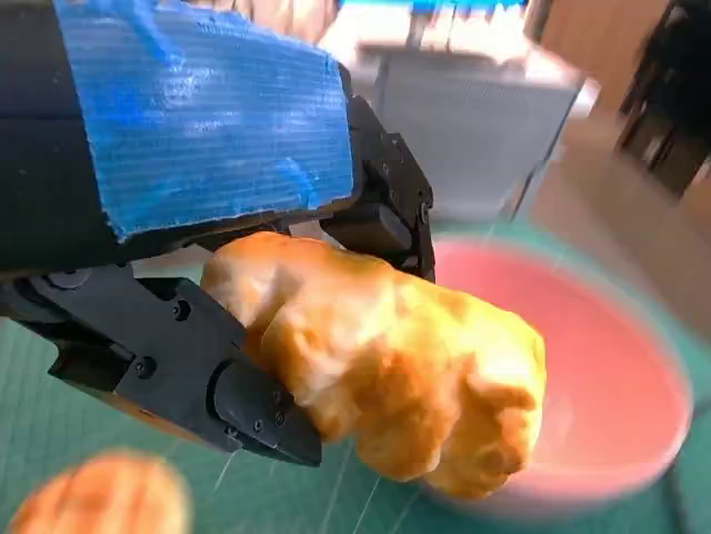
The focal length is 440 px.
The distance from the camera to the spot at pixel column 447, row 70 is 981 mm.
Between the spot at pixel column 652, row 161 and the spot at pixel column 122, row 456, the nearer to the camera turns out to be the spot at pixel column 122, row 456.
Of the spot at pixel column 97, row 406 and the spot at pixel column 701, row 314, the camera is closer to the spot at pixel column 97, row 406.
Seen from the camera, the spot at pixel column 42, row 110 lies at a depth of 49 mm.
The distance between the lens and the spot at pixel column 609, row 382 is 278 mm.
The spot at pixel column 701, row 314 and the spot at pixel column 122, row 456 sit about 1987 mm from each other.
